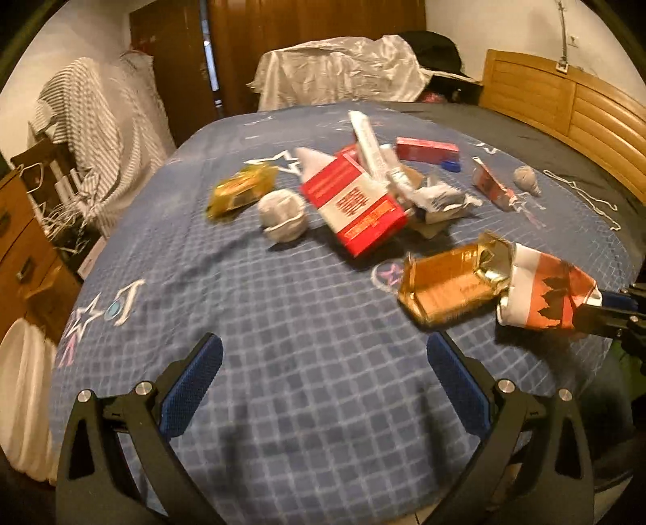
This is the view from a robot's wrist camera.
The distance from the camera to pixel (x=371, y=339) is 0.15 metres.
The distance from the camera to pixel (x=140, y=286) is 0.21 metres.
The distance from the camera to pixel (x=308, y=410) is 0.12 metres.
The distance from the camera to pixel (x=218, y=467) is 0.10 metres.
